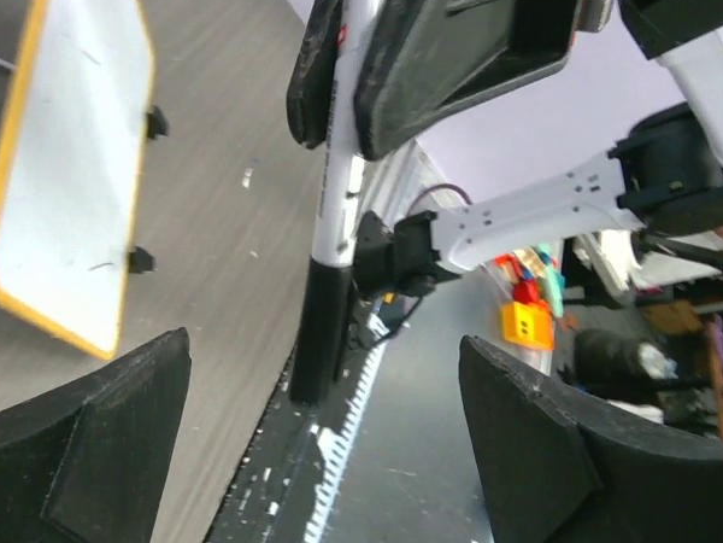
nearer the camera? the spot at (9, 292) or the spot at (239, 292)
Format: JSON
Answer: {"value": "spot at (9, 292)"}
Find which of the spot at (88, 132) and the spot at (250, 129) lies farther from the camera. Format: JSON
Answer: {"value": "spot at (250, 129)"}
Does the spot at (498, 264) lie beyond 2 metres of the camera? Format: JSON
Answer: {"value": false}
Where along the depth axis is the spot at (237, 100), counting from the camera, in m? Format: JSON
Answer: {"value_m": 0.603}
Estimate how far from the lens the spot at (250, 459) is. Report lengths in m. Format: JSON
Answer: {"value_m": 0.505}
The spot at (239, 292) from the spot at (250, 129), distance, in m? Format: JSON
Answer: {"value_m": 0.200}
